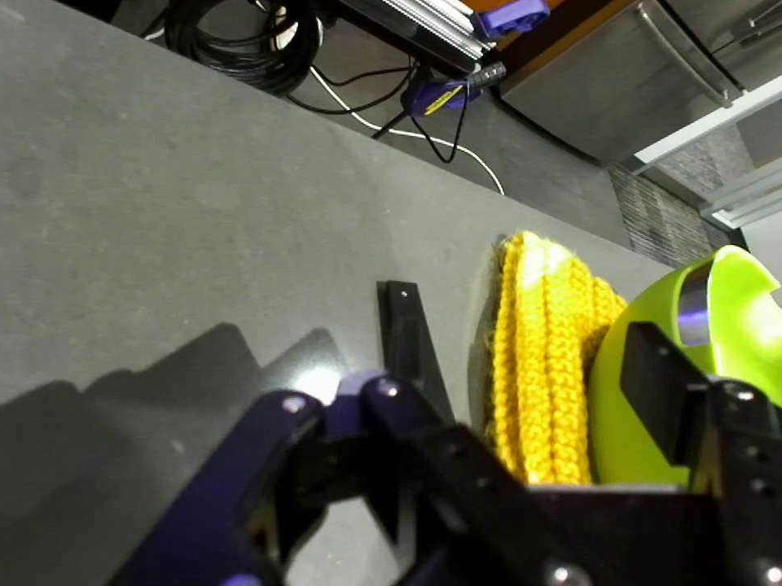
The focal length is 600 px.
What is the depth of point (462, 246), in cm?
30.9
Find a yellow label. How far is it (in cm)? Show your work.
Location: (447, 96)
Edges: (424, 114), (459, 85)
Span in the image = √((459 - 424)² + (114 - 85)²) = 45 px
Physical span ≈ 5.1 cm
Depth = focal length · physical span / span in the image = 600 · 5.1 / 45 = 68.0 cm
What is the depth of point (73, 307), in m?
0.17
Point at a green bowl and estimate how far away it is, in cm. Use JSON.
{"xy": [708, 303], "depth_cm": 25.7}
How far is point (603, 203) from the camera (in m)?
2.87
